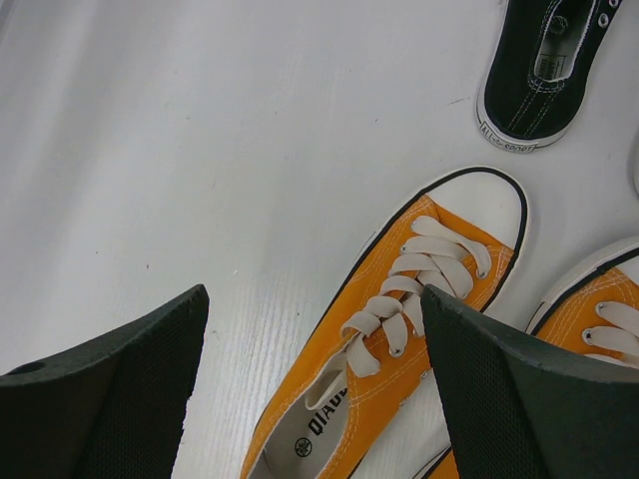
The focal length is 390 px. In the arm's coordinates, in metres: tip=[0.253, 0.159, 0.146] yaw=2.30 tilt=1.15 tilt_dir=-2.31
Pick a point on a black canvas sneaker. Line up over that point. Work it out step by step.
Black canvas sneaker: at (533, 89)
Spot straight below the gripper: (348, 315)
Offset right in the picture ≈ 0.112 m
Offset up in the picture ≈ 0.118 m
Picture right, in the arm's axes = (cos(yaw), sin(yaw)) = (cos(2.30), sin(2.30)) = (-0.666, 0.746)
Picture up, in the arm's axes = (-sin(yaw), cos(yaw)) = (-0.746, -0.666)
Move = offset right × picture right + offset up × picture up = 0.112 × (-0.666, 0.746) + 0.118 × (-0.746, -0.666) = (-0.163, 0.005) m
New position = tip + move = (0.253, 0.159) + (-0.163, 0.005) = (0.090, 0.164) m
Distance to move = √((-0.163)² + 0.005²) = 0.163 m
Lined up before moving (within 0.02 m)? 0.163 ≥ 0.02, so no
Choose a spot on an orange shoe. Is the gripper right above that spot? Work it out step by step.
Orange shoe: at (455, 239)
Spot straight below the gripper: (348, 315)
Offset right in the picture ≈ 0.065 m
Offset up in the picture ≈ 0.041 m
Picture right, in the arm's axes = (cos(yaw), sin(yaw)) = (cos(2.30), sin(2.30)) = (-0.666, 0.746)
Picture up, in the arm's axes = (-sin(yaw), cos(yaw)) = (-0.746, -0.666)
Move = offset right × picture right + offset up × picture up = 0.065 × (-0.666, 0.746) + 0.041 × (-0.746, -0.666) = (-0.074, 0.021) m
New position = tip + move = (0.253, 0.159) + (-0.074, 0.021) = (0.179, 0.180) m
Distance to move = √((-0.074)² + 0.021²) = 0.077 m
Lined up (within 0.02 m)? 0.077 ≥ 0.02, so no
